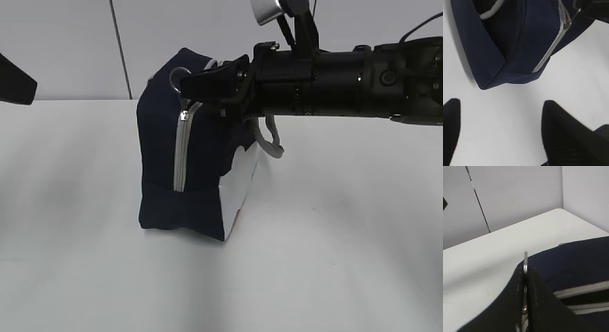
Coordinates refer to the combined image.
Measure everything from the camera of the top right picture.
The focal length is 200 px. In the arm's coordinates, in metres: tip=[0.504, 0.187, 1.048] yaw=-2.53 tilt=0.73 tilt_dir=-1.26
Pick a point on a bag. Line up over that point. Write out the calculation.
Bag: at (504, 38)
Spot straight below the gripper: (460, 133)
Error right in the image ≈ 0.038 m
Error up in the image ≈ 0.125 m
Image right, in the arm's axes = (cos(yaw), sin(yaw)) = (cos(-2.53), sin(-2.53)) = (-0.819, -0.574)
Image up, in the arm's axes = (-sin(yaw), cos(yaw)) = (0.574, -0.819)
Move = error right × image right + error up × image up = 0.038 × (-0.819, -0.574) + 0.125 × (0.574, -0.819) = (0.041, -0.124) m
Target = tip + move = (0.504, 0.187) + (0.041, -0.124) = (0.545, 0.063) m
Length of the move = √(0.041² + (-0.124)²) = 0.131 m
Lined up already (within 0.02 m)? 0.131 ≥ 0.02, so no
